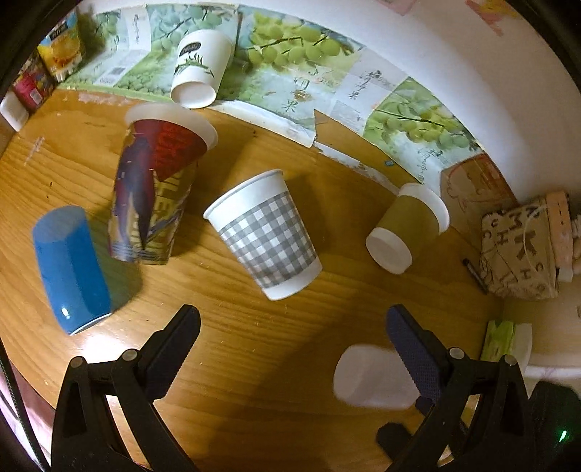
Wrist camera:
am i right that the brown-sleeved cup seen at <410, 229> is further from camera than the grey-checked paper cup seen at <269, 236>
yes

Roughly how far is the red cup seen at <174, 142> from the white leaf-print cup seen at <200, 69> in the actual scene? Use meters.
0.108 m

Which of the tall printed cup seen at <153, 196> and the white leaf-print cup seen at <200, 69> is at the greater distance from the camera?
the white leaf-print cup

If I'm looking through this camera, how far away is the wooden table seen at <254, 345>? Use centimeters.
18.9 cm

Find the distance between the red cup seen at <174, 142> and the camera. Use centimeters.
12.8 cm

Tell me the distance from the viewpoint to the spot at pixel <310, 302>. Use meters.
0.210 m

